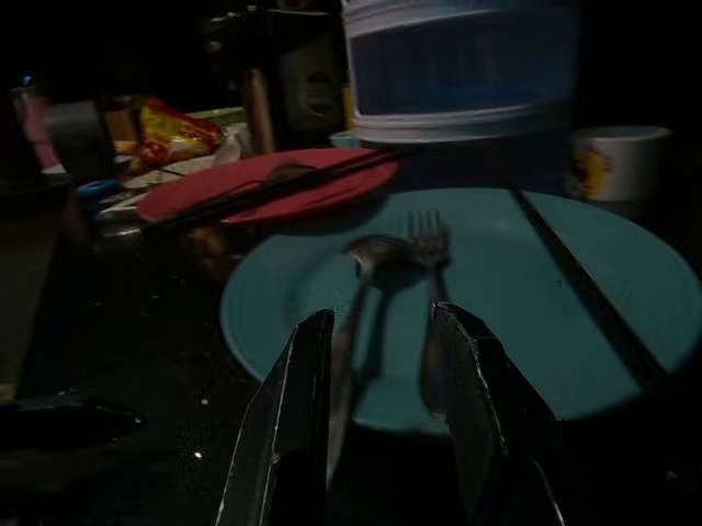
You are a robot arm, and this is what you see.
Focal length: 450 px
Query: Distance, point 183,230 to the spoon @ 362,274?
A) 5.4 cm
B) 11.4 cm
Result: B
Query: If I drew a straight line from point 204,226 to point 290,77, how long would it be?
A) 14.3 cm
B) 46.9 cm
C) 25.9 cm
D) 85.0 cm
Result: B
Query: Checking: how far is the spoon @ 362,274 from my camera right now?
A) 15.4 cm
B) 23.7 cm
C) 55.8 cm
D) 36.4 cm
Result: B
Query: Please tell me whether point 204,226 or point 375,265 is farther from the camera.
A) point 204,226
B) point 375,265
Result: A
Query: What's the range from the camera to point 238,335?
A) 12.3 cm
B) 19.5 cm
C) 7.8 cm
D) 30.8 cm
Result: B
